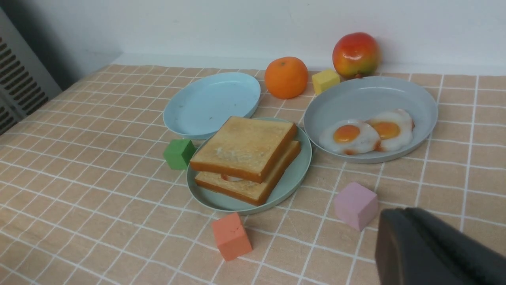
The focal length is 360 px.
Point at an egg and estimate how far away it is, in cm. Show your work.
Location: (350, 137)
Edges: (319, 141), (377, 133)
Apparent size = sqrt((377 - 319)^2 + (141 - 133)^2) = 59 px
Actual size: about 8.1 cm
Depth = focal length * actual size / apparent size = 360 * 8.1 / 59 = 49.4 cm
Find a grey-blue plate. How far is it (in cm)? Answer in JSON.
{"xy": [366, 96], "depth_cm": 57.8}
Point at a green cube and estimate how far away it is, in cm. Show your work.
Location: (180, 151)
Edges: (171, 168), (186, 139)
Apparent size = sqrt((186 - 171)^2 + (168 - 139)^2) = 33 px
Actual size: about 5.2 cm
Depth = focal length * actual size / apparent size = 360 * 5.2 / 33 = 56.7 cm
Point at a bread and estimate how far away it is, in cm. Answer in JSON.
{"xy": [239, 154], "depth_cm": 49.0}
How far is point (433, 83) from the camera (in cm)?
56.5
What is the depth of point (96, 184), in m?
0.596
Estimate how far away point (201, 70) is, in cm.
79.8
